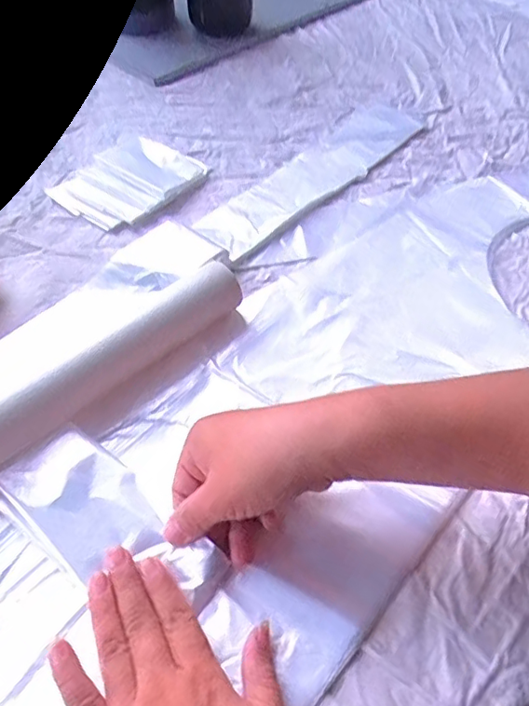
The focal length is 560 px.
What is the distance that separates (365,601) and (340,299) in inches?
8.74

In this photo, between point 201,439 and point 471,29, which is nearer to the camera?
point 201,439

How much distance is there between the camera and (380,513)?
330mm

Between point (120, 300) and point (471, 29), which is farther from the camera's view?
point (471, 29)

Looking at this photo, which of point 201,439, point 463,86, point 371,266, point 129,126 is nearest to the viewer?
point 201,439

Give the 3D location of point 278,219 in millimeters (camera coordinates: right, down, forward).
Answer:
(12, -121, 504)

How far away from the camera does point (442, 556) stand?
32.0cm

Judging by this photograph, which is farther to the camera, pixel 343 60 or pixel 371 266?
pixel 343 60

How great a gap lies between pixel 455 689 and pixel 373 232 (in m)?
0.348

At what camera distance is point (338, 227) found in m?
0.500

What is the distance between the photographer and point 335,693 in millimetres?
275

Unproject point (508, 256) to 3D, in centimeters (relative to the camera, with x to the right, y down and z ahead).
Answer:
(21.2, -8.4, 48.4)

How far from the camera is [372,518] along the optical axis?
328 millimetres

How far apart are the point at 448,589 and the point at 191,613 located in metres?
0.141

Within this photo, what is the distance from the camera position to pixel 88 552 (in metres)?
0.309

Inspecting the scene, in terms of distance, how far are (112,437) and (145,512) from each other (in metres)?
0.060

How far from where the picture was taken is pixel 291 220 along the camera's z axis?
1.661ft

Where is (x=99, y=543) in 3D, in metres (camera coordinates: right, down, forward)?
(-0.093, 0.107, 0.312)

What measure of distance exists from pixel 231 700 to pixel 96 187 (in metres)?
0.429

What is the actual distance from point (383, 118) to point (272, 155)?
14.4 centimetres

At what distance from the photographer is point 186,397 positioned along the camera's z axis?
1.248 ft

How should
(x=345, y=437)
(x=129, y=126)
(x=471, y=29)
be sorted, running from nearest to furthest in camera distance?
1. (x=345, y=437)
2. (x=129, y=126)
3. (x=471, y=29)

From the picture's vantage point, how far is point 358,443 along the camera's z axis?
264 mm
